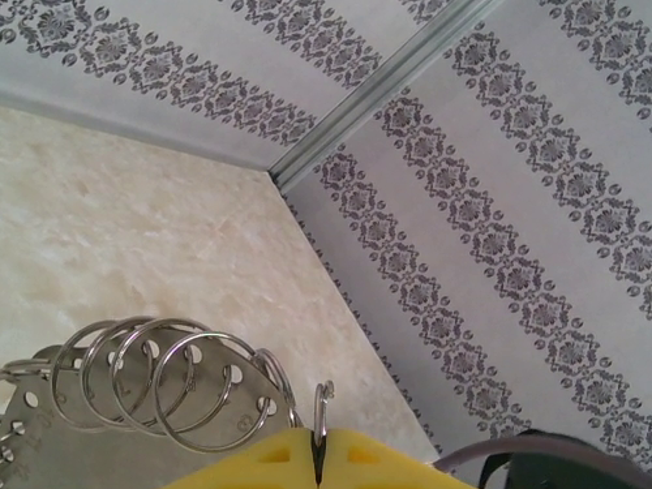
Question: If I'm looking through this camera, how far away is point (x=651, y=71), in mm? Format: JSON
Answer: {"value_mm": 654}

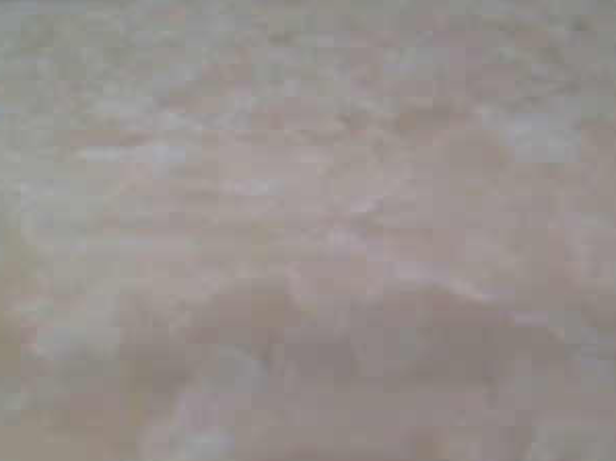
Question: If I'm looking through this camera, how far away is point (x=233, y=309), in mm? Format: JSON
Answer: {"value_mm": 256}

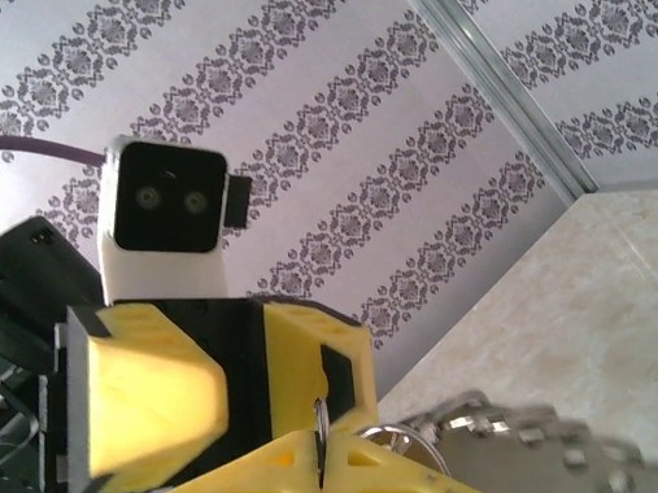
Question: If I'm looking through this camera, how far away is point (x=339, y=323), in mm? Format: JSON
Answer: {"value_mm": 178}

